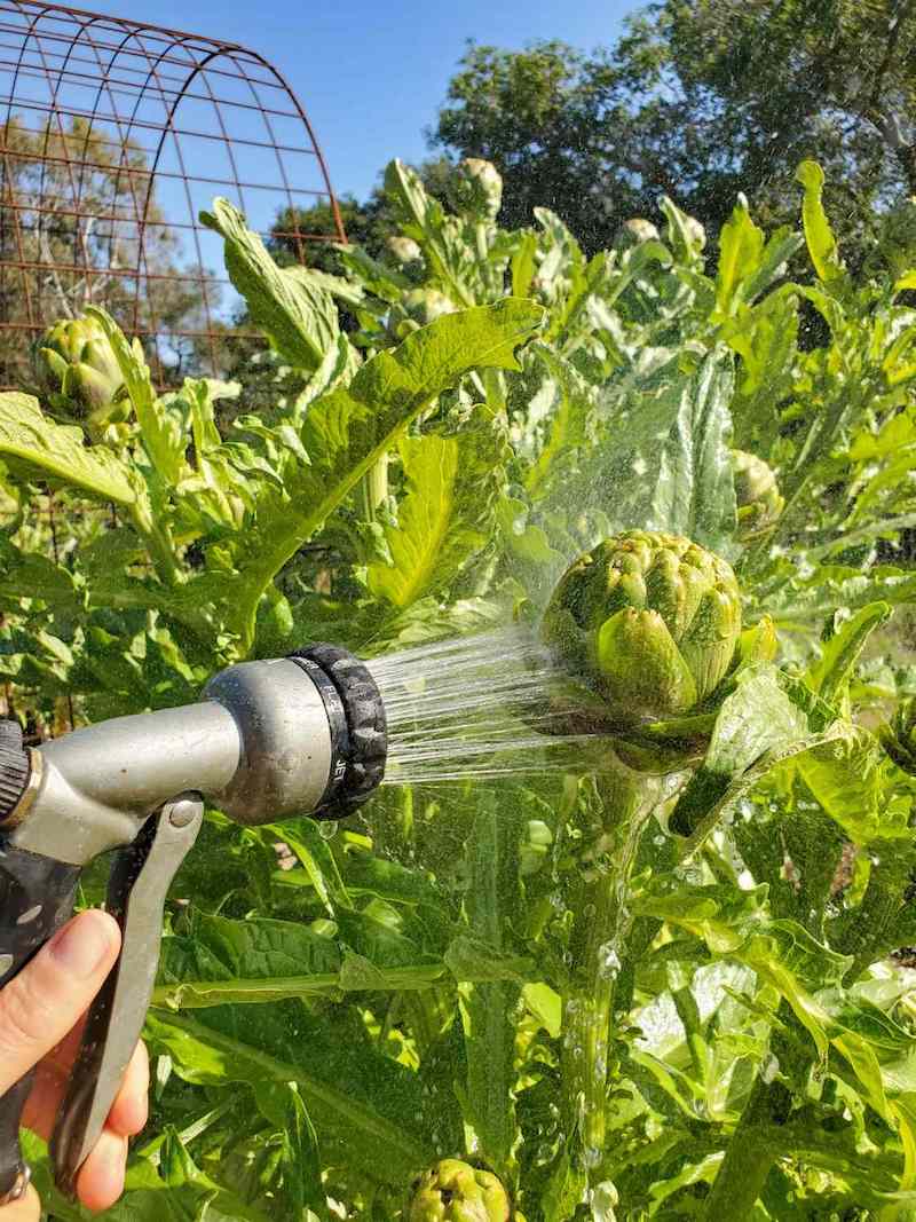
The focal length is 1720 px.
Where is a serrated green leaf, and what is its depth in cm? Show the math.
Location: (371, 431)
Edge pixels: (227, 614), (506, 298)
Span in pixels = √((506 - 227)² + (614 - 298)²) = 422 px
Actual span ≈ 20.7 cm
Distance = focal length · actual span / span in pixels = 1720 · 20.7 / 422 = 84.4 cm
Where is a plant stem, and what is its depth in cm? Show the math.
Location: (600, 960)
Edge pixels: (585, 1165), (625, 769)
Span in pixels = √((625 - 585)² + (1165 - 769)²) = 398 px
Actual span ≈ 18.5 cm
Distance = focal length · actual span / span in pixels = 1720 · 18.5 / 398 = 79.9 cm
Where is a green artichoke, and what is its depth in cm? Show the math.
Location: (646, 623)
Edge pixels: (544, 636), (739, 614)
Span in pixels = √((739 - 544)² + (636 - 614)²) = 196 px
Actual span ≈ 8.5 cm
Distance = focal length · actual span / span in pixels = 1720 · 8.5 / 196 = 74.6 cm
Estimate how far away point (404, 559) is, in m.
0.907
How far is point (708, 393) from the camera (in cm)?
87.0
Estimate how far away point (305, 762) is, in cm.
71.4
